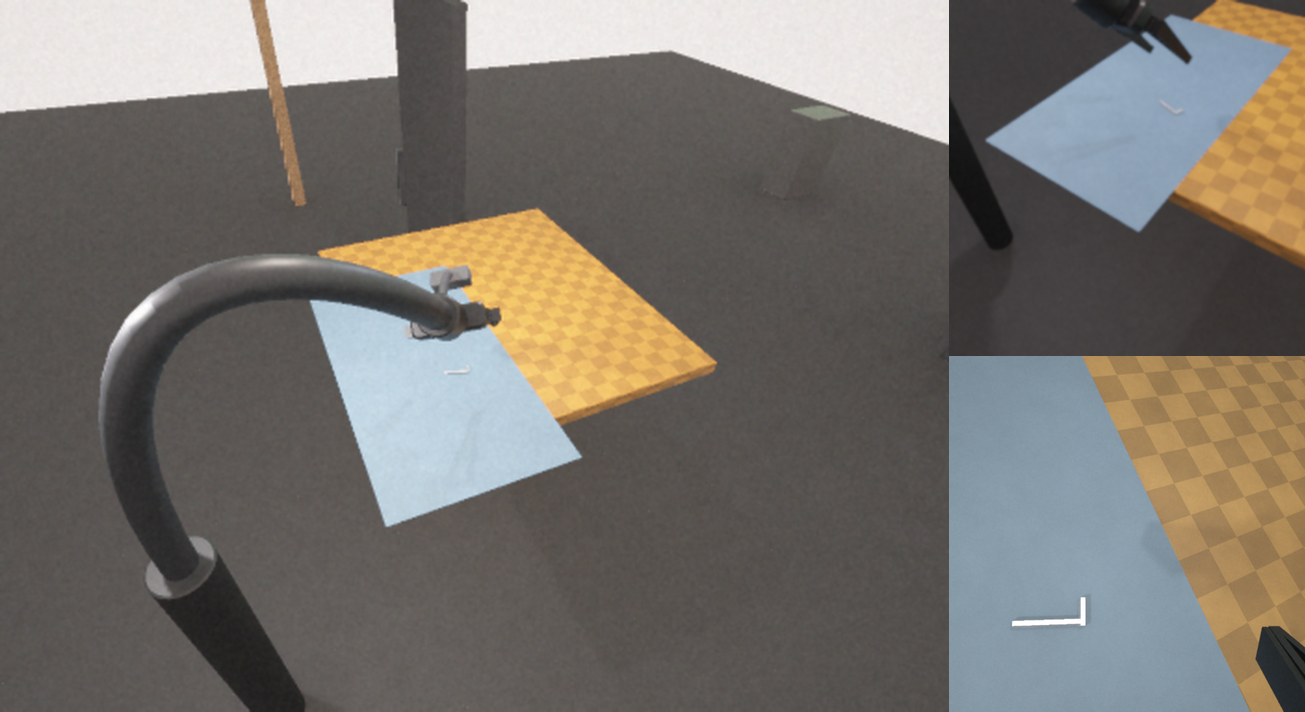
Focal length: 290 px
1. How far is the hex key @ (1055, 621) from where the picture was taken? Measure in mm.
203 mm or so.
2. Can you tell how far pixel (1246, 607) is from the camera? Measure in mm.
Roughly 256 mm.
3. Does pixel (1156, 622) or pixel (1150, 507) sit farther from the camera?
pixel (1150, 507)
